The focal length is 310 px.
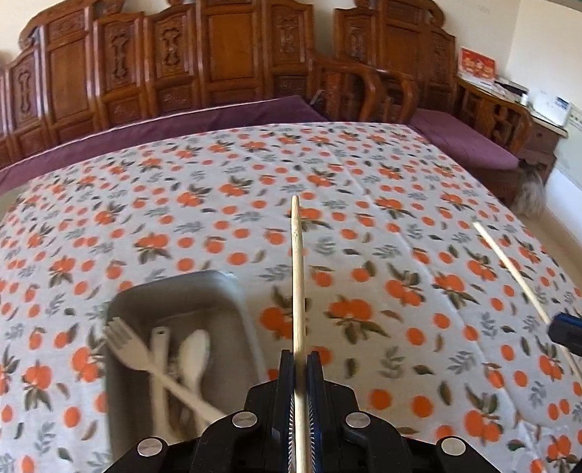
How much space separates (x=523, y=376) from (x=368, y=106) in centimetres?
77.1

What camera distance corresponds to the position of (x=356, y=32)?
1.16 m

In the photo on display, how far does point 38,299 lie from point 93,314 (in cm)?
10.8

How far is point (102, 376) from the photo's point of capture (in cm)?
22.5

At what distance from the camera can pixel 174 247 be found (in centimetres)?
35.9

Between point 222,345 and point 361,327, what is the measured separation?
13.5 centimetres

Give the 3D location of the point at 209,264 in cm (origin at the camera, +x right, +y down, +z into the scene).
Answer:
(-9.3, 3.1, 34.0)

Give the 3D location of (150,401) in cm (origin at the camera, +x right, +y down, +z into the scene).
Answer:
(-12.3, 13.6, 21.4)

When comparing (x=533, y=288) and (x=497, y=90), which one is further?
(x=497, y=90)

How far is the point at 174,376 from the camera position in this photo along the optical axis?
0.713ft

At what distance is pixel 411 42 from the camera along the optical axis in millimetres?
1219

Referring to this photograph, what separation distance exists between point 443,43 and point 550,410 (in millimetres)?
1693

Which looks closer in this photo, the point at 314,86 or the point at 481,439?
the point at 481,439

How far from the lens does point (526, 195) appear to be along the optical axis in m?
1.37

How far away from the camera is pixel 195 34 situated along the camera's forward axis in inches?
39.90

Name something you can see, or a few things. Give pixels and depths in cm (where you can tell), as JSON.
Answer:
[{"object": "grey rectangular utensil tray", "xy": [230, 289], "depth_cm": 26.7}, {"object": "white fork", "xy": [128, 344], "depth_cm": 21.3}, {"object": "pale wooden chopstick", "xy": [299, 284]}]

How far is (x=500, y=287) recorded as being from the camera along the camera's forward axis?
0.33 m

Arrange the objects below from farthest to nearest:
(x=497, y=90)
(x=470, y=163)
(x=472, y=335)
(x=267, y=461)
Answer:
(x=497, y=90) > (x=470, y=163) > (x=472, y=335) > (x=267, y=461)
